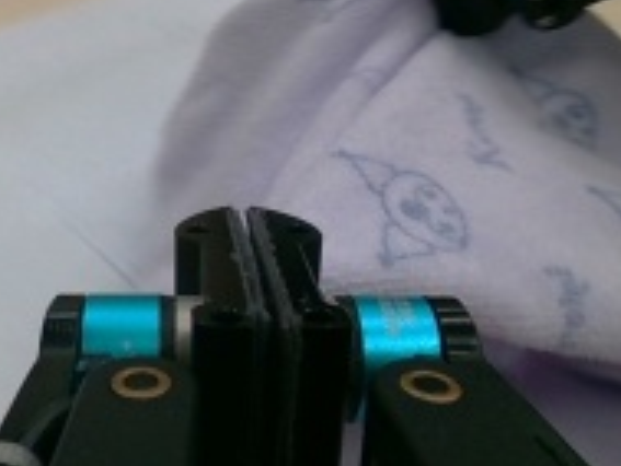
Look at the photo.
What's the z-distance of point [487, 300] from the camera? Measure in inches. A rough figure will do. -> The camera is 5 in from point [487, 300].
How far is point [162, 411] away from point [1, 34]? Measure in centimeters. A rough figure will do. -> Just about 33 cm.
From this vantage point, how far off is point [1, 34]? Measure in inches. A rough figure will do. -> 13 in from the camera.
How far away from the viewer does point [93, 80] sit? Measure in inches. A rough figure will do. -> I'd estimate 13 in.
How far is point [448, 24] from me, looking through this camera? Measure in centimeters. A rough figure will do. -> Somewhere near 19 cm.
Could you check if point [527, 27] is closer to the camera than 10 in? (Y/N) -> Y
